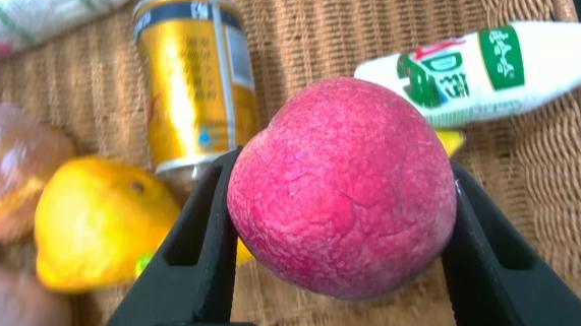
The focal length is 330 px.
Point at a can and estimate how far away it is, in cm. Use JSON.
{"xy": [195, 79], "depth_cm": 16.8}
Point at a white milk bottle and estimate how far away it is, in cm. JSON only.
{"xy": [496, 68], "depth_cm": 17.7}
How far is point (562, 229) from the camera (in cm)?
21.9
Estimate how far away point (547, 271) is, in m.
0.080
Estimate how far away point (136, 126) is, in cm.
22.7
